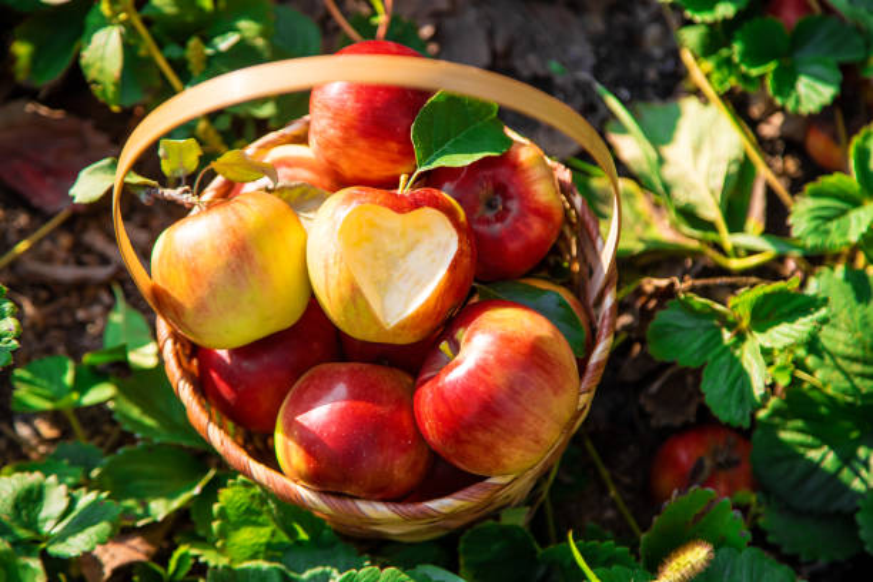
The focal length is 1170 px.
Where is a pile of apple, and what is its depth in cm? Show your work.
Location: (378, 307)
Edges: (241, 191), (541, 457)
Apparent size = sqrt((541 - 241)**2 + (457 - 191)**2) = 401 px
Physical size ~ 18.5 cm
Depth = focal length * physical size / apparent size = 1170 * 18.5 / 401 = 54.0 cm
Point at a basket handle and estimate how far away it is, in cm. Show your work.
Location: (374, 76)
Edges: (130, 136), (588, 123)
Apparent size = sqrt((588 - 130)**2 + (136 - 123)**2) = 458 px
Physical size ~ 19.3 cm
Depth = focal length * physical size / apparent size = 1170 * 19.3 / 458 = 49.3 cm
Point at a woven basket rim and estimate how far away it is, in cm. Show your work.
Location: (397, 507)
Edges: (183, 404), (606, 348)
Apparent size = sqrt((606 - 183)**2 + (404 - 348)**2) = 427 px
Physical size ~ 19.9 cm
Depth = focal length * physical size / apparent size = 1170 * 19.9 / 427 = 54.5 cm
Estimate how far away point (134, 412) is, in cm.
66.1
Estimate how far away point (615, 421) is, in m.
0.699
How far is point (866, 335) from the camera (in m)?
0.627
